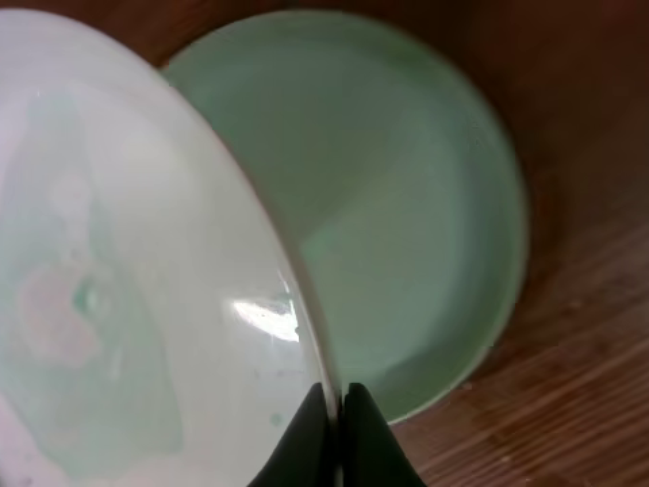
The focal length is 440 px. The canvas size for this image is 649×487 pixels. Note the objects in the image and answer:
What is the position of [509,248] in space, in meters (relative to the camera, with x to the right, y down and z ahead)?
(0.082, 0.002, 0.191)

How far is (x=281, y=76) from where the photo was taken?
0.645 feet

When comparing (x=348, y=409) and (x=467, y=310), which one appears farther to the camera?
(x=467, y=310)

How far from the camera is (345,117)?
19.5cm

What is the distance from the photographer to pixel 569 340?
192 mm

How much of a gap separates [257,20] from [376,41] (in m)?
0.054

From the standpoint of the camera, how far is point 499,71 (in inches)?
7.03

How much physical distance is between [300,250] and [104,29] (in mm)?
139

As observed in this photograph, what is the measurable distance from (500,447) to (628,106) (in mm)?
162

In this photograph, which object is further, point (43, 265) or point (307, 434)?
point (43, 265)

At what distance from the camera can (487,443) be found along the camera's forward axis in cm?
20.8

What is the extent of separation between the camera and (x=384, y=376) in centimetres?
21.2

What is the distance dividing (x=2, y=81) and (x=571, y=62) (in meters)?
0.198

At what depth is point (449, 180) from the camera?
19.1 centimetres

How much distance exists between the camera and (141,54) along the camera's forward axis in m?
0.207

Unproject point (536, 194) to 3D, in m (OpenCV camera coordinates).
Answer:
(0.090, -0.021, 0.184)

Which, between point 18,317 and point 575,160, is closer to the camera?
point 18,317
